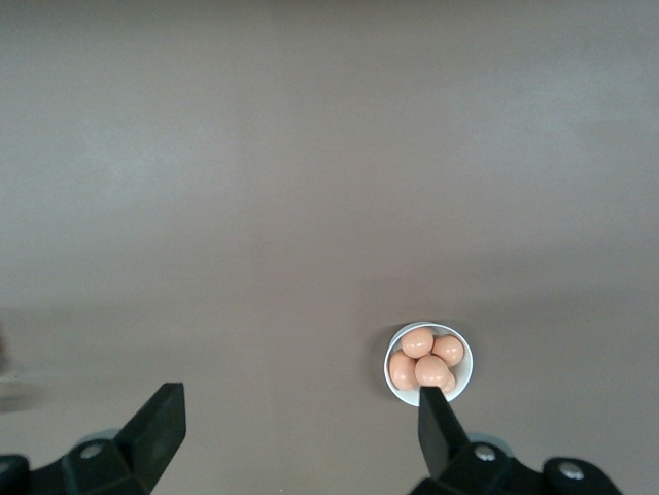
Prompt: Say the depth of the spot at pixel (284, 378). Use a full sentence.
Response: The estimated depth of the spot at pixel (284, 378) from the camera is 0.581 metres.

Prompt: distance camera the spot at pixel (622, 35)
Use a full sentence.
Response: From where the picture was taken, the spot at pixel (622, 35) is about 0.517 metres away.

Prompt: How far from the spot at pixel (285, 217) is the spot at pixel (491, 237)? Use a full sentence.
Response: The direct distance between the spot at pixel (491, 237) and the spot at pixel (285, 217) works out to 0.287 metres.

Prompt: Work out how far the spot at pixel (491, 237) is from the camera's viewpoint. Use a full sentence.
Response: Relative to the camera, the spot at pixel (491, 237) sits at a depth of 0.553 metres.

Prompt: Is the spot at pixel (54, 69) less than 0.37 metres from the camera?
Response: No

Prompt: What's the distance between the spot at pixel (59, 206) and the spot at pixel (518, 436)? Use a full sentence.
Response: The segment joining the spot at pixel (59, 206) and the spot at pixel (518, 436) has a length of 0.742 metres.

